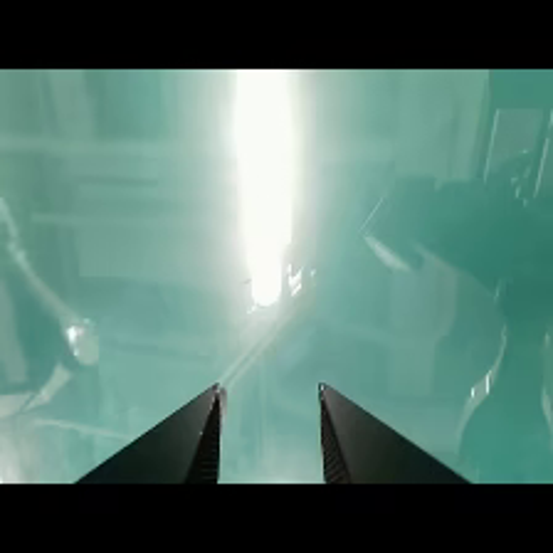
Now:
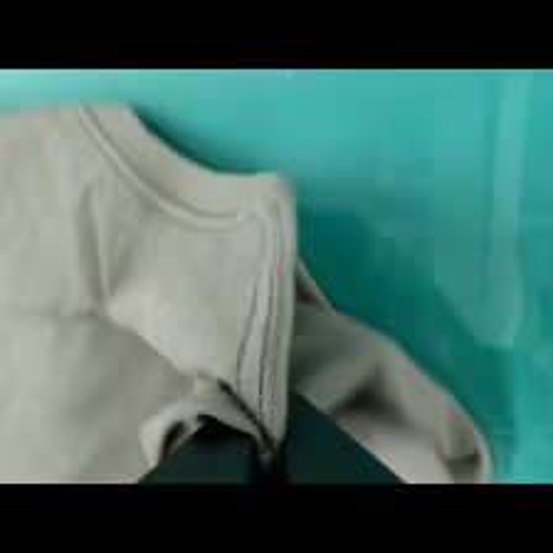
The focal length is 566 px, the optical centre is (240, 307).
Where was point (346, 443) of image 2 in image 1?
on the gripper
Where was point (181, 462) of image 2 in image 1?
on the gripper
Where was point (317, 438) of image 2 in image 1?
on the gripper
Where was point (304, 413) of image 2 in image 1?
on the gripper
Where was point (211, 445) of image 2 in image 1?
on the gripper
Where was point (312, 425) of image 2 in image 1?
on the gripper
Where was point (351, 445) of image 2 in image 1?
on the gripper
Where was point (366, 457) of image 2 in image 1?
on the gripper
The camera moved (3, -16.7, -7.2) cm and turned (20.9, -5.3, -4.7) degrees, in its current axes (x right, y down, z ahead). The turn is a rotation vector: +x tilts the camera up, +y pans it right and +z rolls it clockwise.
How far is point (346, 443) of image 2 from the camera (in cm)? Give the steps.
In image 1: it moves with the camera, so can't triangulate
Depth by eye ≈ 14.7 cm
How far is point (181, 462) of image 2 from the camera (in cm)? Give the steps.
In image 1: it moves with the camera, so can't triangulate
Depth by eye ≈ 13.5 cm
